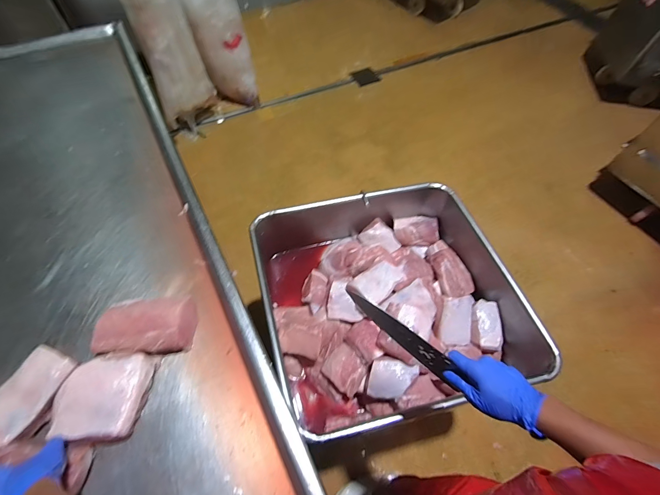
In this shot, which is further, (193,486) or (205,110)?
(205,110)

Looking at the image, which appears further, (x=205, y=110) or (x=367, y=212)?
(x=205, y=110)

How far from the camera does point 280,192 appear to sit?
6.250 feet

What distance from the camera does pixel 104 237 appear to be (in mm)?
823

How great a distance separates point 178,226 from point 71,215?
0.972 ft

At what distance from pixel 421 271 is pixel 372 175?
1.205 m

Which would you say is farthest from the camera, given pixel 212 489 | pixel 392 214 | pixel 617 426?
pixel 617 426

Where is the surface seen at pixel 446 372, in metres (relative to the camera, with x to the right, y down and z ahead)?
(0.188, 0.202, 0.521)

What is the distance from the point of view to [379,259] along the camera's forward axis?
103.7cm

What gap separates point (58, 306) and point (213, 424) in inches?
17.50

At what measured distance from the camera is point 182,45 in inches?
72.49

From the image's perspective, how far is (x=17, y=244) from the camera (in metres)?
0.814

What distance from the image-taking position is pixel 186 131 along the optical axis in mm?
2258

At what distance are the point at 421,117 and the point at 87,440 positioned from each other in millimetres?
2251

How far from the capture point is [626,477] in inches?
7.81

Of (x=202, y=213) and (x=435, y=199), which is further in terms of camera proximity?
(x=435, y=199)

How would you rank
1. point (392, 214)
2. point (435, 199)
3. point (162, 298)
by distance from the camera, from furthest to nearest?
point (392, 214), point (435, 199), point (162, 298)

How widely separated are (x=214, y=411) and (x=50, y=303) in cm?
45.2

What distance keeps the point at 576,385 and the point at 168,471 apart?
192.7 centimetres

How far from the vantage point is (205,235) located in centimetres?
79.8

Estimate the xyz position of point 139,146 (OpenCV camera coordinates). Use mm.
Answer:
(-567, -302, 964)

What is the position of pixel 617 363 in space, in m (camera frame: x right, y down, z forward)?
(1.467, 0.590, 1.652)

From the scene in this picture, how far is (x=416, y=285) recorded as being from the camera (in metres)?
0.927
